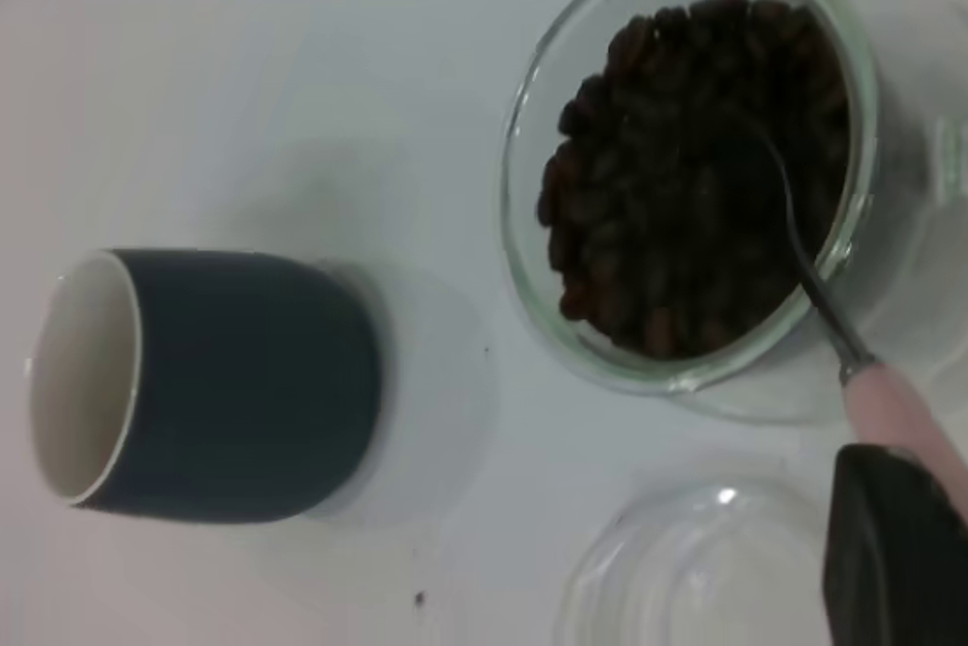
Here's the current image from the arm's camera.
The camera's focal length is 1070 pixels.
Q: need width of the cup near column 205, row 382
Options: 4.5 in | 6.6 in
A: 4.5 in
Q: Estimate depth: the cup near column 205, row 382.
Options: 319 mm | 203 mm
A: 319 mm
